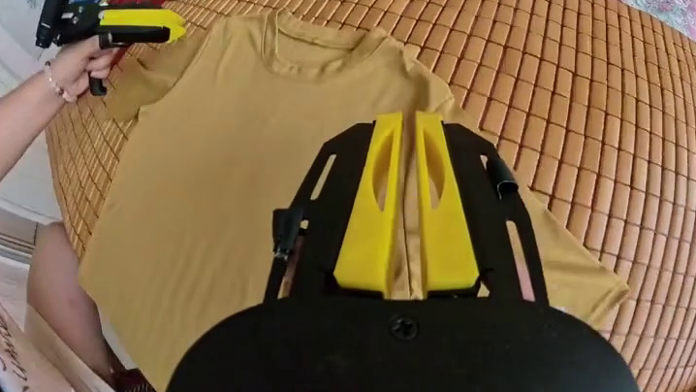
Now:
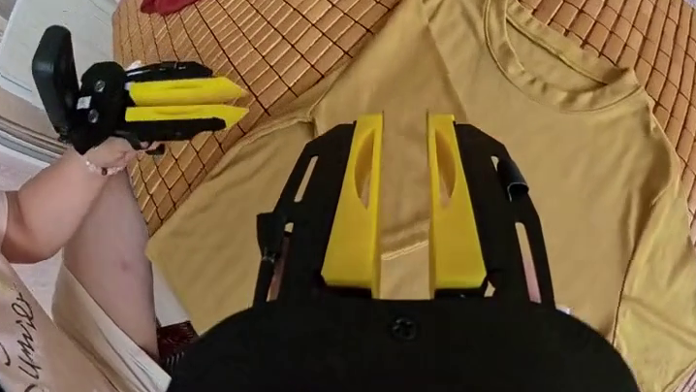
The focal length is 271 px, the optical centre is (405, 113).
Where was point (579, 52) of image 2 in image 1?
[334, 33]
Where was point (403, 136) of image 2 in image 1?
[205, 138]
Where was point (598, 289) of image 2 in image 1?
hidden
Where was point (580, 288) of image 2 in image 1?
hidden
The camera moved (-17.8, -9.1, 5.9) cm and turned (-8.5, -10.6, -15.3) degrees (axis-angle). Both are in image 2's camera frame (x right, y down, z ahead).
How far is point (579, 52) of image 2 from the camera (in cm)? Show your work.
Same point in image 1: (334, 33)
Lens distortion: too large to triangulate
Estimated depth: about 24.9 cm
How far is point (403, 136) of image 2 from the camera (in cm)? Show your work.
Same point in image 1: (205, 138)
Lens distortion: too large to triangulate
Estimated depth: about 25.0 cm
